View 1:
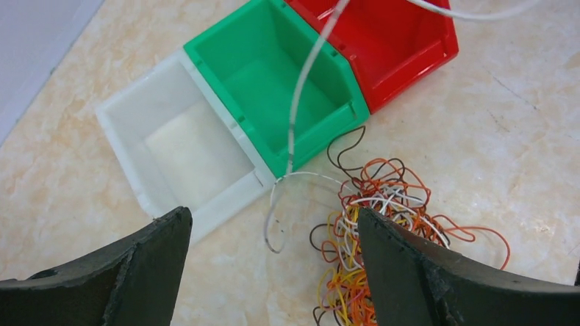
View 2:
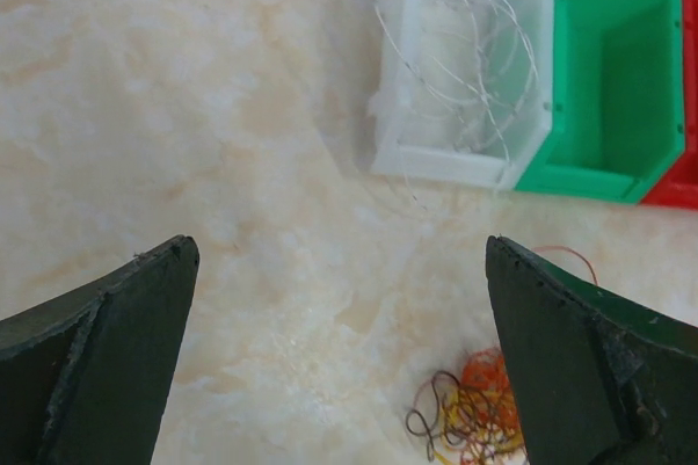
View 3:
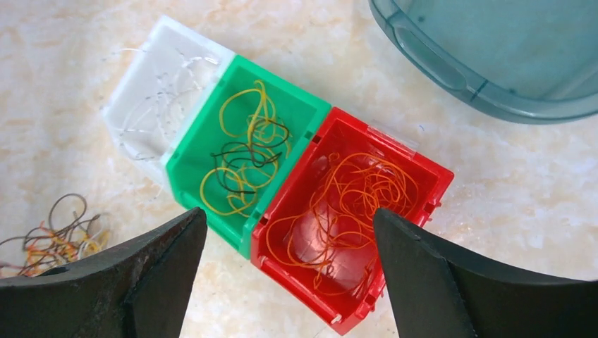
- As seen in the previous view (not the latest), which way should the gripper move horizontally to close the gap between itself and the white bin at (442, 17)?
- right
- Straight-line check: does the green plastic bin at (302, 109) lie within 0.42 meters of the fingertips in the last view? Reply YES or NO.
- YES
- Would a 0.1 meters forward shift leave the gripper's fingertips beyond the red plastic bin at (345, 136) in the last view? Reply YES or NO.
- NO
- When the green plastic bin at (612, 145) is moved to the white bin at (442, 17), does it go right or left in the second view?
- left
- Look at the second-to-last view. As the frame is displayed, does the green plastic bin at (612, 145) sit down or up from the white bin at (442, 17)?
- down
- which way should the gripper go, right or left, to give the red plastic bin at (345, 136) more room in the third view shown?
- left
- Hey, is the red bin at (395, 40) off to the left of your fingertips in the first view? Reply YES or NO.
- NO
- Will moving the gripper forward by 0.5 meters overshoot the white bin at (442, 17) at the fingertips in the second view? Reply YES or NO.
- YES
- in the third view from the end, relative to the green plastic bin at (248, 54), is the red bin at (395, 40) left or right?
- right
